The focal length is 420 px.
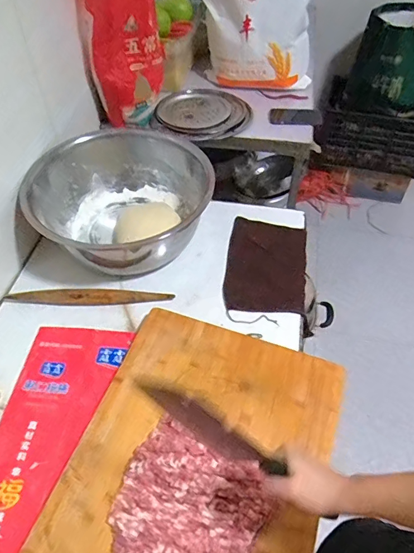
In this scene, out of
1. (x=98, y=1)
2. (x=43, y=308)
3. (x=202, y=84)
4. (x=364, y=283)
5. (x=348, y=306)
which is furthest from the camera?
(x=364, y=283)

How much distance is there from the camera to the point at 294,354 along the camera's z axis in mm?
738

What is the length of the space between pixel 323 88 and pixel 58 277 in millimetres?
1901

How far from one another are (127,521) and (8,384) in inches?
13.17

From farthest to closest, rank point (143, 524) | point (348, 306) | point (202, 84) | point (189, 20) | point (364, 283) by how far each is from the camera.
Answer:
point (364, 283), point (348, 306), point (202, 84), point (189, 20), point (143, 524)

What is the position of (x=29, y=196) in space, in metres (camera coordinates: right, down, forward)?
(-0.356, -0.159, 0.838)

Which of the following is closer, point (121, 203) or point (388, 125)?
point (121, 203)

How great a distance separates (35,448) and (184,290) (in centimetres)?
39.4

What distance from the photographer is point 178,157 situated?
3.286ft

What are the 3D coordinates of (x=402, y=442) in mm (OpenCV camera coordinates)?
(606, 514, 1294)

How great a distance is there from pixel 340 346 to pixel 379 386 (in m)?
0.192

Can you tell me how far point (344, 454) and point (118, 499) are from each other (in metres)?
0.943

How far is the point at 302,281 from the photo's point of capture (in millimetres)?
938

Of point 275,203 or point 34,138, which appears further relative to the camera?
point 275,203

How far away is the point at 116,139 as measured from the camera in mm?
1018

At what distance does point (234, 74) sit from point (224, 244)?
2.294 feet

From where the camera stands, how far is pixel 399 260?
192.6 cm

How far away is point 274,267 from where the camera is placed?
938 millimetres

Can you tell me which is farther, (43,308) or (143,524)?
(43,308)

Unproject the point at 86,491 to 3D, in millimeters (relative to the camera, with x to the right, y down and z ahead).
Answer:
(-175, 312, 605)

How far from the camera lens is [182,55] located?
1382 mm

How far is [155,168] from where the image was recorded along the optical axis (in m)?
1.055

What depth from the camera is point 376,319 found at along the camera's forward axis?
166.5 centimetres
